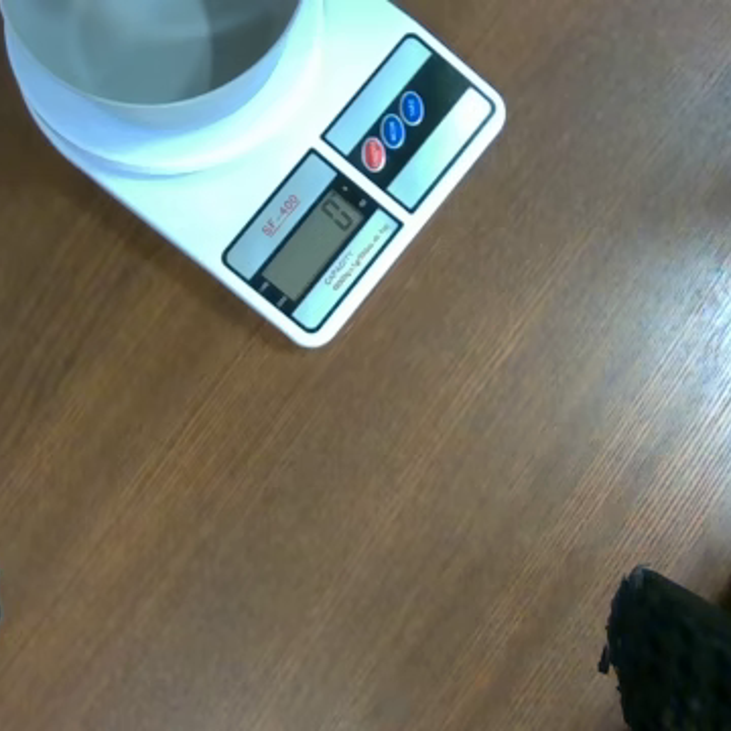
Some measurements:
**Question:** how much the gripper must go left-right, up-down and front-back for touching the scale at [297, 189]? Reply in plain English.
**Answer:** Shift 0.3 inches left, 0.5 inches up and 9.3 inches forward.

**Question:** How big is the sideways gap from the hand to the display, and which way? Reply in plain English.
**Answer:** I'd say 0.4 inches right.

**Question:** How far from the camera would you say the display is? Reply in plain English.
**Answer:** I'd say 12.0 inches.

